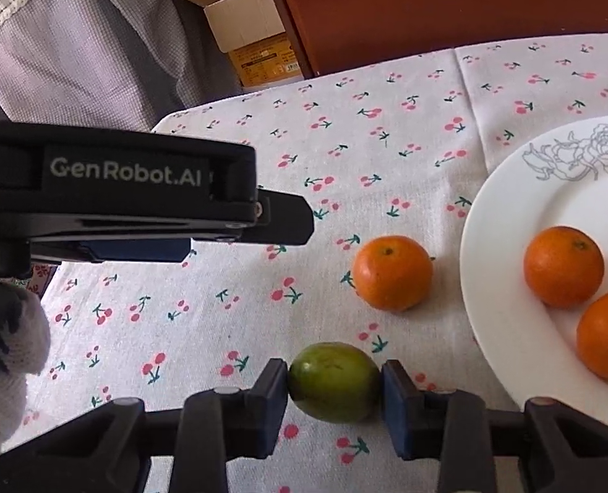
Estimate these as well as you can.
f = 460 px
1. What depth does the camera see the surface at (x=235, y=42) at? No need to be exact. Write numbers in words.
fifty-four centimetres
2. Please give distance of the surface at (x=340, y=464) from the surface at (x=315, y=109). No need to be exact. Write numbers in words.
twenty-six centimetres
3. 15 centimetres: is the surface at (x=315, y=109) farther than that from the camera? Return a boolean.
true
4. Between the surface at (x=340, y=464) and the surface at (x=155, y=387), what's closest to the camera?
the surface at (x=340, y=464)
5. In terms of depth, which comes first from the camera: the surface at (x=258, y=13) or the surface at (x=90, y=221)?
the surface at (x=90, y=221)
